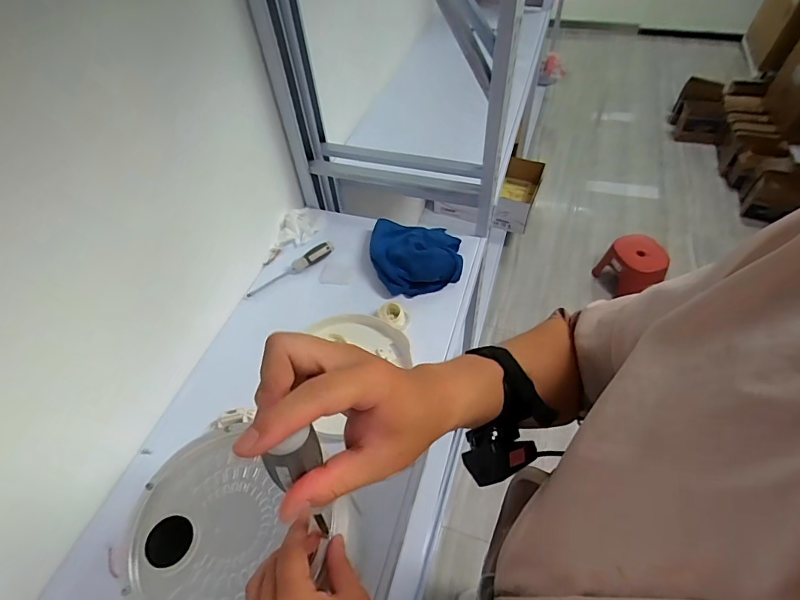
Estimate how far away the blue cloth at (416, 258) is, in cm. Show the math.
Edge pixels: (370, 258), (463, 258)
Physical size parallel to the image plane: about 17.6 cm
Size in the image = 463 - 370 = 93 px
Focal length: about 440 px
Depth = focal length * physical size / size in the image = 440 * 17.6 / 93 = 83.3 cm
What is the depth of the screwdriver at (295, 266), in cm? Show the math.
Edge pixels: (247, 297), (330, 242)
Physical size parallel to the image plane: about 19.2 cm
Size in the image = sqrt((330 - 247)^2 + (297 - 242)^2) = 100 px
Depth = focal length * physical size / size in the image = 440 * 19.2 / 100 = 84.5 cm
